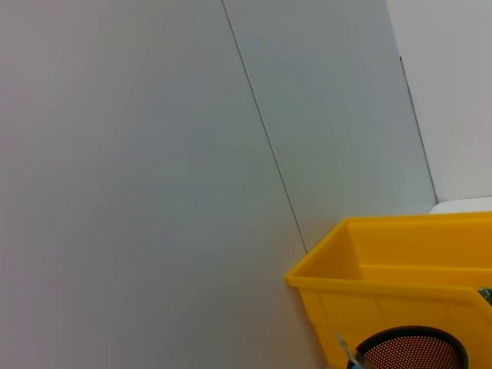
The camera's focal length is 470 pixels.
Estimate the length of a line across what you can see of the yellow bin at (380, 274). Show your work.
Real size ≈ 16.6 cm
Opposite edges: (299, 290), (477, 290)
Size in pixels = 477 - 299 = 178 px
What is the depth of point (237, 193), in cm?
43.4
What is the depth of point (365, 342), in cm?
36.3
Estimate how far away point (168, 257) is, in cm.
36.8
